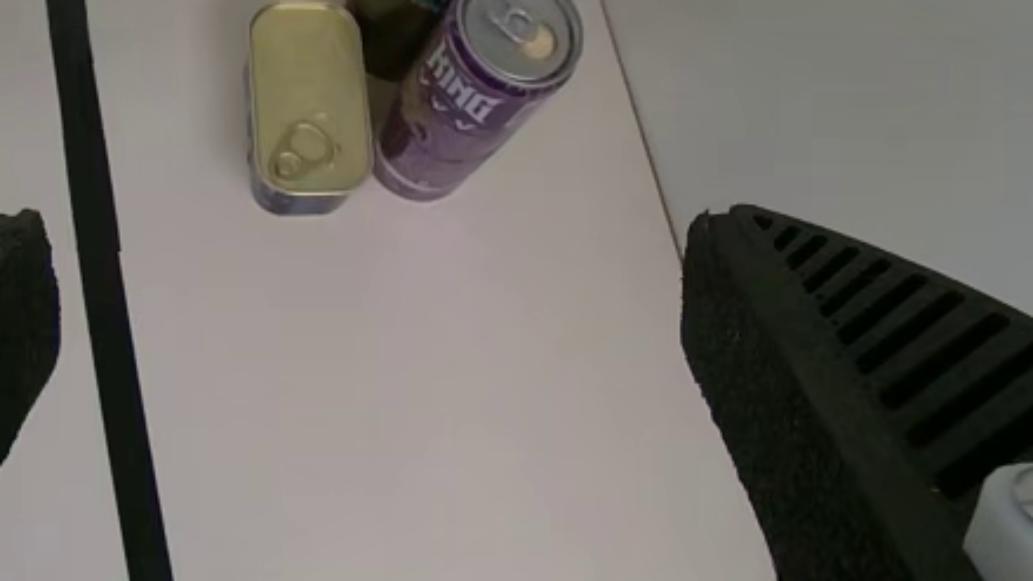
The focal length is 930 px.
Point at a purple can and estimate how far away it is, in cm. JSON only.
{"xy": [507, 45], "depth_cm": 36.9}
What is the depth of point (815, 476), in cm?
7.8
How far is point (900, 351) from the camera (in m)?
0.082
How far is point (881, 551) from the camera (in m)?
0.067
